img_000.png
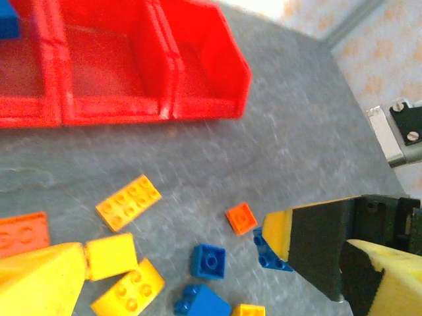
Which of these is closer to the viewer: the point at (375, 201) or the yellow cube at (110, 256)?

The point at (375, 201)

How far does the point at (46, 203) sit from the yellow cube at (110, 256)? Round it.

0.09 m

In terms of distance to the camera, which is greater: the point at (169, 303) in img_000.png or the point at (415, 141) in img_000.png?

The point at (169, 303) in img_000.png

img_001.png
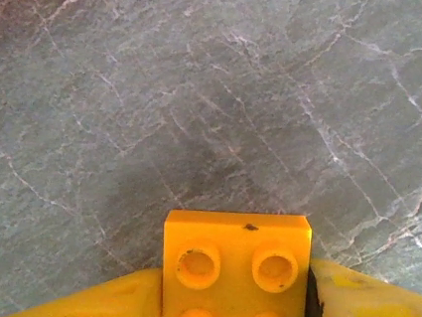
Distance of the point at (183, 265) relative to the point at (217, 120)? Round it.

0.03 m

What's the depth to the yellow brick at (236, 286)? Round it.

0.08 m

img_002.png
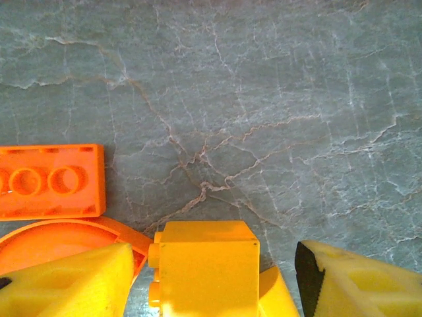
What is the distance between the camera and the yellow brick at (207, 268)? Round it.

0.10 m

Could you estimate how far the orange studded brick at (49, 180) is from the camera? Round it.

0.11 m

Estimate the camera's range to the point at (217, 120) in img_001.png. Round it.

0.09 m

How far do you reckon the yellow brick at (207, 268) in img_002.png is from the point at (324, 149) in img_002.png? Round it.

0.08 m

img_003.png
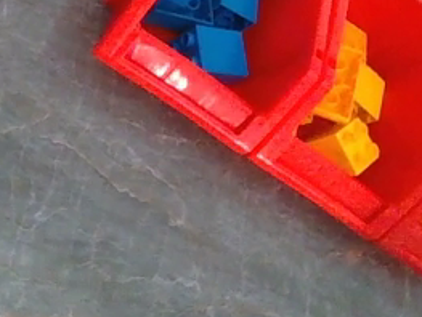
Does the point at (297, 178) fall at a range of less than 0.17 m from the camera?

No

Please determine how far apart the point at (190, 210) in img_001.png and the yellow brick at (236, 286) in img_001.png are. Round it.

0.02 m

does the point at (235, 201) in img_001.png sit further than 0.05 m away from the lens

Yes

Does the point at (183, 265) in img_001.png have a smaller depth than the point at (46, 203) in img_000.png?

Yes

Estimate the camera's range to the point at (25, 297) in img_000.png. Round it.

0.07 m

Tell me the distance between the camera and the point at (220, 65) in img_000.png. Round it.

0.40 m

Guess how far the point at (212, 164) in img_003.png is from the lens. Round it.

0.42 m

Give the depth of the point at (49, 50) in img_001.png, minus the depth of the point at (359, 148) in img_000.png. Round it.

-0.49 m

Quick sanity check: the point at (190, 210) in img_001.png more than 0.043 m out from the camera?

Yes

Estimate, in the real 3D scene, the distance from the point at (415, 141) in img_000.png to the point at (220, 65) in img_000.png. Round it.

0.31 m

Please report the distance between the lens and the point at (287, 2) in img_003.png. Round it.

0.44 m

